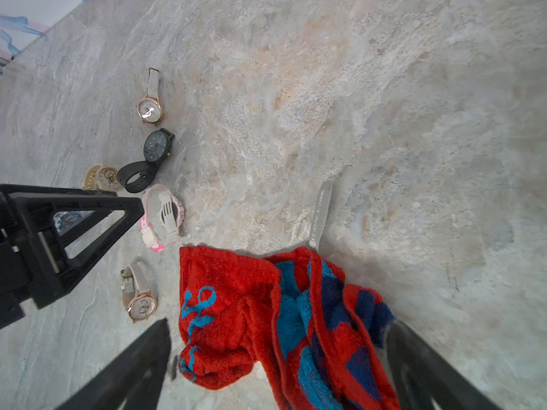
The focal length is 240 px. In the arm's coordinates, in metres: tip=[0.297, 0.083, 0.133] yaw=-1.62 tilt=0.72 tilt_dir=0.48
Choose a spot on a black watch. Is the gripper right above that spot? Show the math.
Black watch: at (159, 140)
Going straight down, the gripper lands at: (334, 288)
Offset right in the picture: about -0.223 m
Offset up in the picture: about 0.149 m
Picture right, in the arm's axes = (cos(yaw), sin(yaw)) = (cos(-1.62), sin(-1.62)) = (-0.049, -0.999)
Picture up, in the arm's axes = (-sin(yaw), cos(yaw)) = (0.999, -0.049)
Move = offset right * picture right + offset up * picture up = -0.223 * (-0.049, -0.999) + 0.149 * (0.999, -0.049) = (0.160, 0.215) m
New position = tip + move = (0.297, 0.083) + (0.160, 0.215) = (0.457, 0.298) m
Length of the move = sqrt(0.160^2 + 0.215^2) = 0.268 m
Lined up (within 0.02 m)? 0.268 >= 0.02, so no
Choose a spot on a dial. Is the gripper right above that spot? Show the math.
Dial: at (150, 110)
Going straight down, the gripper lands at: (334, 288)
Offset right in the picture: about -0.236 m
Offset up in the picture: about 0.188 m
Picture right, in the arm's axes = (cos(yaw), sin(yaw)) = (cos(-1.62), sin(-1.62)) = (-0.049, -0.999)
Picture up, in the arm's axes = (-sin(yaw), cos(yaw)) = (0.999, -0.049)
Move = offset right * picture right + offset up * picture up = -0.236 * (-0.049, -0.999) + 0.188 * (0.999, -0.049) = (0.199, 0.227) m
New position = tip + move = (0.297, 0.083) + (0.199, 0.227) = (0.496, 0.310) m
Length of the move = sqrt(0.199^2 + 0.227^2) = 0.302 m
Lined up (within 0.02 m)? 0.302 >= 0.02, so no
